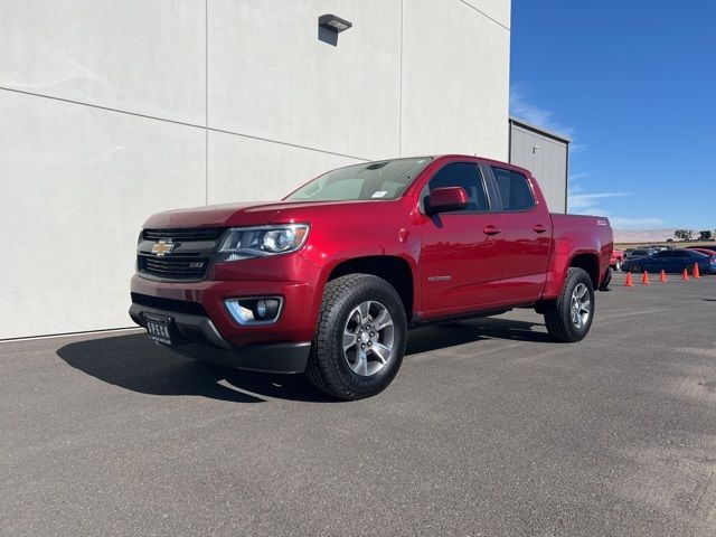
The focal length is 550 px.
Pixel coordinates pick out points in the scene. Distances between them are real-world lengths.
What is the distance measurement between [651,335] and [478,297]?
3.48 meters

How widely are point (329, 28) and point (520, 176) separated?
5748mm

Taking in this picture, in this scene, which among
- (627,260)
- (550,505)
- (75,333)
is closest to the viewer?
(550,505)

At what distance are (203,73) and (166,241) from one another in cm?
483

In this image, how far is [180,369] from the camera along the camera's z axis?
484cm

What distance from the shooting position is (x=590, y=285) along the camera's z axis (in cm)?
659

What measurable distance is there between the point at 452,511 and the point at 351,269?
2035mm

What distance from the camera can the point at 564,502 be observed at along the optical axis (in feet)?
8.00

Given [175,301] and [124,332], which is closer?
[175,301]

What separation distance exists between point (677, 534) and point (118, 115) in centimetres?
733

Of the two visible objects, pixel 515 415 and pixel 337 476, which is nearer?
pixel 337 476

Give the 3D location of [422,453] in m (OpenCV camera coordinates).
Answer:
(0.35, 1.01, 2.98)

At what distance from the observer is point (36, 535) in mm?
2180

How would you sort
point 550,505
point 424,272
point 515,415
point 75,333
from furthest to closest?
point 75,333, point 424,272, point 515,415, point 550,505

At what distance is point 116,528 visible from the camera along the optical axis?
7.30 ft

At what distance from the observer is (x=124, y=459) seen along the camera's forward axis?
2926 millimetres

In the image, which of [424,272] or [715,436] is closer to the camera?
[715,436]

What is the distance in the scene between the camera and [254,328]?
3432mm

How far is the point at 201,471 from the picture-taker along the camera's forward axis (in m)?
2.77

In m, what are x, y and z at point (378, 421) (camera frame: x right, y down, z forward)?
(0.13, 0.97, 3.49)

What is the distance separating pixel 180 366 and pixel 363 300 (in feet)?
6.92

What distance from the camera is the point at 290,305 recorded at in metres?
3.43

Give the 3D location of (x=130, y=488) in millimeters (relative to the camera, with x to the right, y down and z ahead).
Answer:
(-1073, 1036, 2580)
